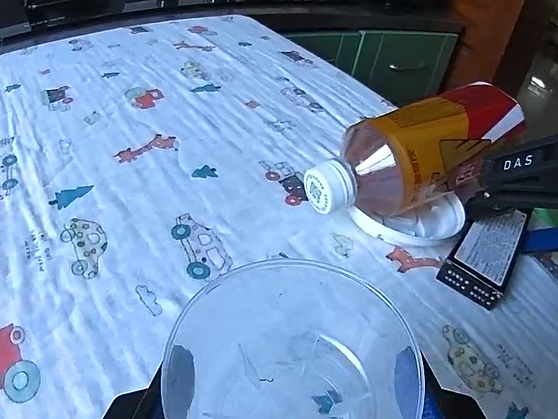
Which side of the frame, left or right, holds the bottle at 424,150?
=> right
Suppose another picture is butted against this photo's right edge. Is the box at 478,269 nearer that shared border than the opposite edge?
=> yes
